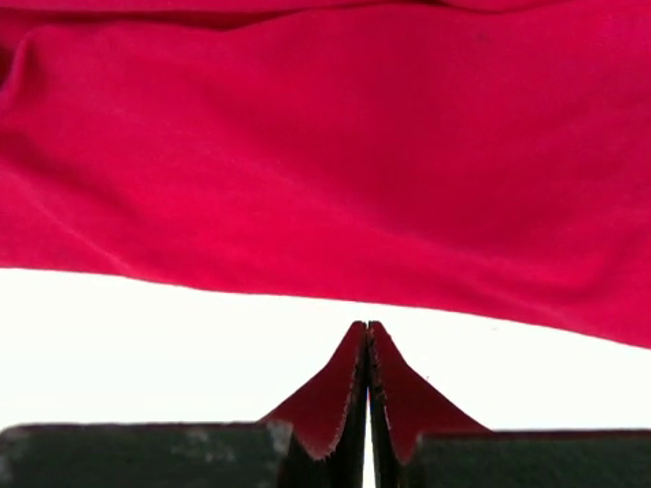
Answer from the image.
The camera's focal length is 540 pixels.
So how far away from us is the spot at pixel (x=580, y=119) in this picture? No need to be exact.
about 13 centimeters
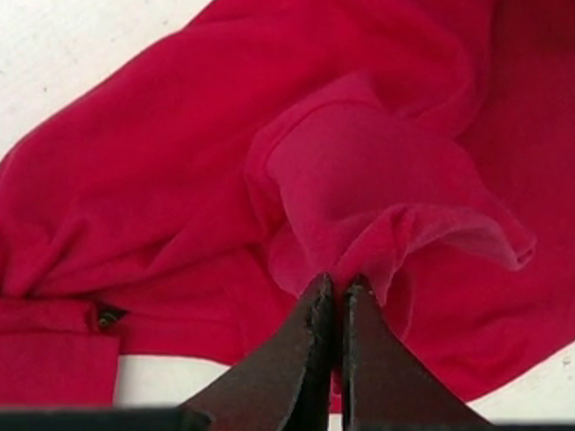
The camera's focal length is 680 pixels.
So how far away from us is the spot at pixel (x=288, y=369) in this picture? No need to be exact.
about 9 centimeters
